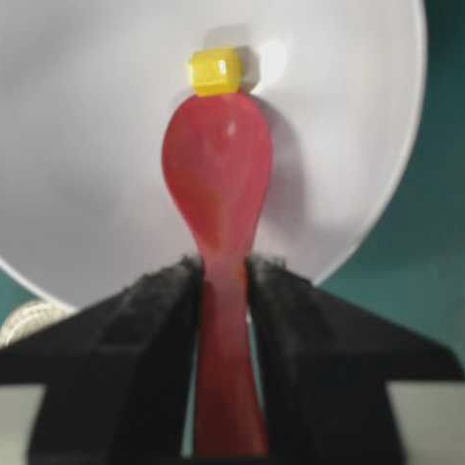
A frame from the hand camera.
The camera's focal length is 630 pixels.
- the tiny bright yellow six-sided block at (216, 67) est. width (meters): 0.017
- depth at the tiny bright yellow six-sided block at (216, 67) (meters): 0.212
